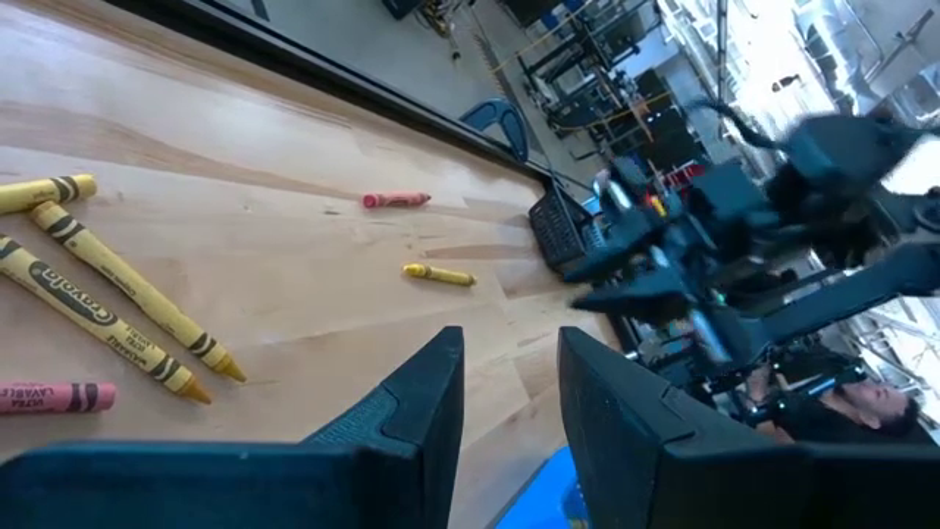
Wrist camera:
(1) Is the direct distance between the yellow crayon seen at column 74, row 235 and the gripper's fingertips over 300 millimetres? Yes or no?
Solution: No
(2) For moving the pink crayon seen at column 27, row 397 to the yellow crayon seen at column 74, row 235, state the direction in the image: up or down.
Solution: up
(3) When the pink crayon seen at column 27, row 397 is moved over to the red crayon seen at column 384, row 199, does it end up farther from the camera or closer to it?
Solution: farther
(4) I need the pink crayon seen at column 27, row 397 at the red crayon seen at column 384, row 199. Do I move it left or right in the picture?
Solution: right
(5) Picture-wise, does getting the red crayon seen at column 384, row 199 to the pink crayon seen at column 27, row 397 require moving it down or up?
Solution: down
